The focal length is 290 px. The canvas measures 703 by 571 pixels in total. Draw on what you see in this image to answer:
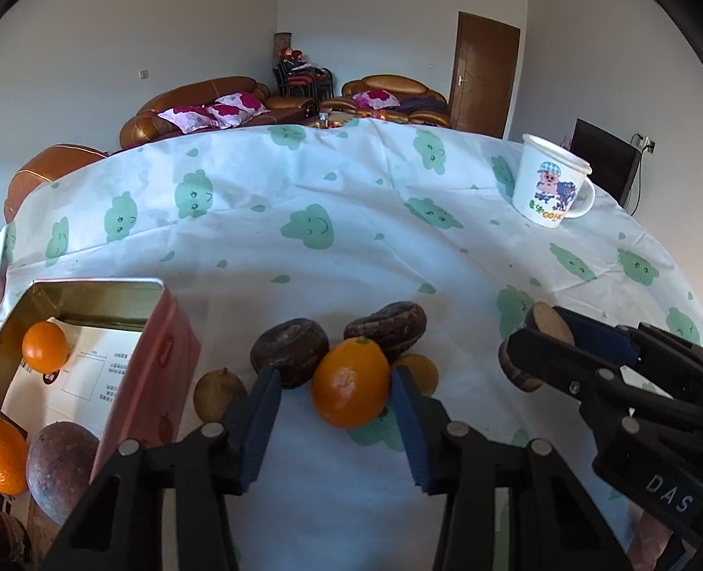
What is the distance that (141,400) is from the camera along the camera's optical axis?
0.09 meters

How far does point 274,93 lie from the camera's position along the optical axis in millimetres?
3411

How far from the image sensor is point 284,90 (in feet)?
10.88

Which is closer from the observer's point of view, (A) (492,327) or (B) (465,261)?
(A) (492,327)

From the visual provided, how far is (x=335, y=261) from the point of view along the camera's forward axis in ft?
0.71

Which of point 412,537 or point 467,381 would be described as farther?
point 467,381

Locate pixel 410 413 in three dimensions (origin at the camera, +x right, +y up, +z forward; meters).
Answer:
(0.020, -0.042, 0.088)

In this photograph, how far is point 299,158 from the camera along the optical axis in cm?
29.5

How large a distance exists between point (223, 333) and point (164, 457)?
0.11 meters

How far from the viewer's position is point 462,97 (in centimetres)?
330.3

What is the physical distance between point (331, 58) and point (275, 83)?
903 mm

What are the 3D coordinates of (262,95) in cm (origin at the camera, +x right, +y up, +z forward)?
(-104.1, 235.3, 290.3)

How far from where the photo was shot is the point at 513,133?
3328 millimetres

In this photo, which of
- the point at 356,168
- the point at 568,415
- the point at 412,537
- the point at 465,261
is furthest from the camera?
the point at 356,168

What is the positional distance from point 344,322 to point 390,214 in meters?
0.13

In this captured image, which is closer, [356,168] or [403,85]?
[356,168]

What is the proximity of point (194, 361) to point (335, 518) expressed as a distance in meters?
0.11

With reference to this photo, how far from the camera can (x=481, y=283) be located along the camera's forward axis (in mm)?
200

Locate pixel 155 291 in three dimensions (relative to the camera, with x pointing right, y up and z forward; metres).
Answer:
(-0.101, -0.002, 0.126)

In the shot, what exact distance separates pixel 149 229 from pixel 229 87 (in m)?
3.27

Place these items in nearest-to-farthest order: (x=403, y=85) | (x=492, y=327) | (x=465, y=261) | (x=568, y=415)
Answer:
(x=568, y=415) → (x=492, y=327) → (x=465, y=261) → (x=403, y=85)

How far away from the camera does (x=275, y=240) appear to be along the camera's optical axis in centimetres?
23.4

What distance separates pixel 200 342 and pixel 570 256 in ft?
1.19
